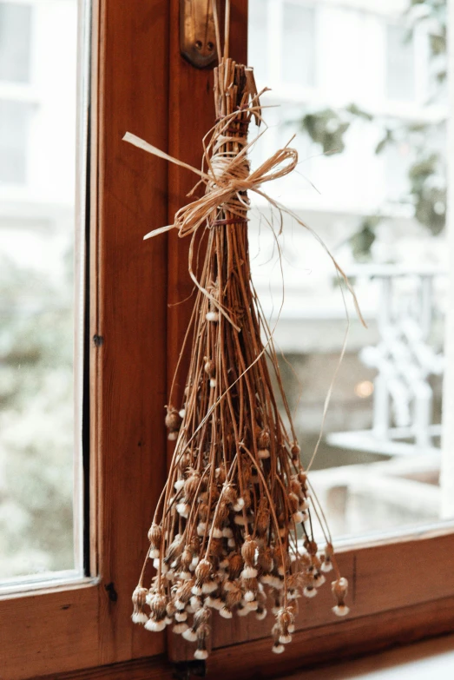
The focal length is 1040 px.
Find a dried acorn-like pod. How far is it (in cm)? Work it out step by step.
Position in the image: (340, 597)
Edge pixels: (340, 577), (340, 616)
Size in the image = 616 − 577 = 39 px
Actual size ≈ 2.3 cm
Depth = focal length × actual size / size in the image = 1040 × 2.3 / 39 = 61.3 cm
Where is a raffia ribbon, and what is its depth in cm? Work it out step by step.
Position in the image: (233, 191)
Edge pixels: (127, 132), (366, 326)
Size in the image = √((366 − 127)² + (326 − 132)²) = 308 px
Actual size ≈ 17.9 cm
Depth = focal length × actual size / size in the image = 1040 × 17.9 / 308 = 60.4 cm
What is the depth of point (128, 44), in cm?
66.3
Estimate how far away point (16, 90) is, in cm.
66.6
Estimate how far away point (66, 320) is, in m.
0.678
